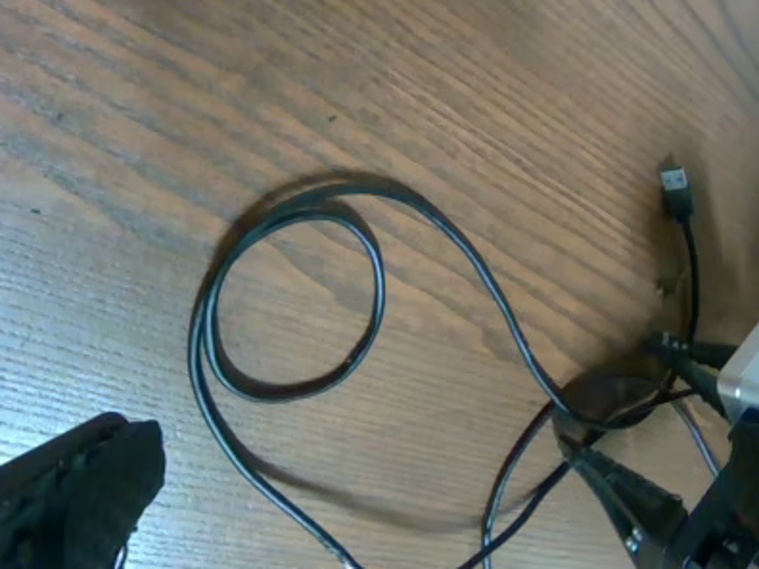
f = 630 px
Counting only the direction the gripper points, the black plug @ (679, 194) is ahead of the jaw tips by 10 inches.
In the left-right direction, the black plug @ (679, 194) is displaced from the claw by 5 inches to the right.
